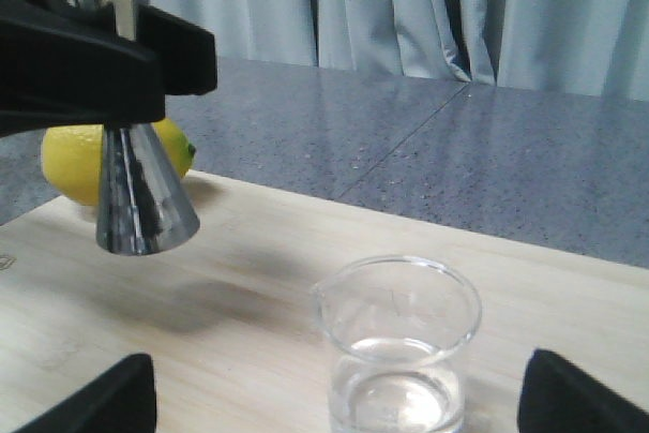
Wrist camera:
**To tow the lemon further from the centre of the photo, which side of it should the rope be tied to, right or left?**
Left.

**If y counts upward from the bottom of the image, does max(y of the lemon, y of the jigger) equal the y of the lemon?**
Yes.

